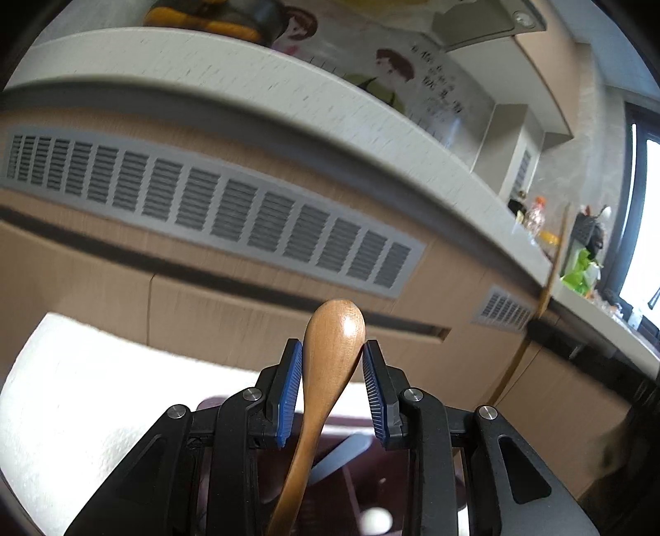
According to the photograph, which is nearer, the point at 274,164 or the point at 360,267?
the point at 274,164

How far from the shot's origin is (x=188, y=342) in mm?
257

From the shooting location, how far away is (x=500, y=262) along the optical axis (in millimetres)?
365

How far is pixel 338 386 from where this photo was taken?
0.106 metres

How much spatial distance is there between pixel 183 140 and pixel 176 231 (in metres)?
0.085

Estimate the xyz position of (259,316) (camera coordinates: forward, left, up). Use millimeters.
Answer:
(274, 80, -42)

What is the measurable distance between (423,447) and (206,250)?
0.233 meters

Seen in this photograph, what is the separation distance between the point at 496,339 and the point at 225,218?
1.877ft

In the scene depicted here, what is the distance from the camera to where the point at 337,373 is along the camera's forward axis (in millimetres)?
109

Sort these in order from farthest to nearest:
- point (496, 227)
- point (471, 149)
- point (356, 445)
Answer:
1. point (471, 149)
2. point (496, 227)
3. point (356, 445)

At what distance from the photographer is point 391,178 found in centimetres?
24.5

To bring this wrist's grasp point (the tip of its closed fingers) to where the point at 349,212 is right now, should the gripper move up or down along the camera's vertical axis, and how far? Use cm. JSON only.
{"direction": "up", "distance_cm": 10.2}

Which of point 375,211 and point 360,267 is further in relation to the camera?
point 360,267

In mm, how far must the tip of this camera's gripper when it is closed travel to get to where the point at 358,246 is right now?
159

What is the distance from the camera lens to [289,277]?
262mm

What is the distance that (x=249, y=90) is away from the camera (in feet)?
0.496

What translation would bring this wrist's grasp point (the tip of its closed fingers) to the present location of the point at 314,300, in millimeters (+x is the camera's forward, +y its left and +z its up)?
(159, 19, 10)

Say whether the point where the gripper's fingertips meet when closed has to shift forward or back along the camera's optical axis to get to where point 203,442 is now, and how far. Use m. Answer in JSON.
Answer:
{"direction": "back", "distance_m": 0.069}

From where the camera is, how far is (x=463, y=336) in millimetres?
416

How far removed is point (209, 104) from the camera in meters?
0.163

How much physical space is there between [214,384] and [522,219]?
102.0cm

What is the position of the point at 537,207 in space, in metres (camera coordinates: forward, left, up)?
(0.703, -0.790, 0.273)

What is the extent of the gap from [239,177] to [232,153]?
0.024 meters

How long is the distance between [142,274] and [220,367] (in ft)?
0.478

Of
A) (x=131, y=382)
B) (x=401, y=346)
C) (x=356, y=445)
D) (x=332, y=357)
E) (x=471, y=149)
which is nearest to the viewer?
(x=332, y=357)

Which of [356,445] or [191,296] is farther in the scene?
[191,296]

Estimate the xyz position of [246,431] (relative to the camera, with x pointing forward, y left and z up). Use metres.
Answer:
(0.061, 0.025, -0.044)
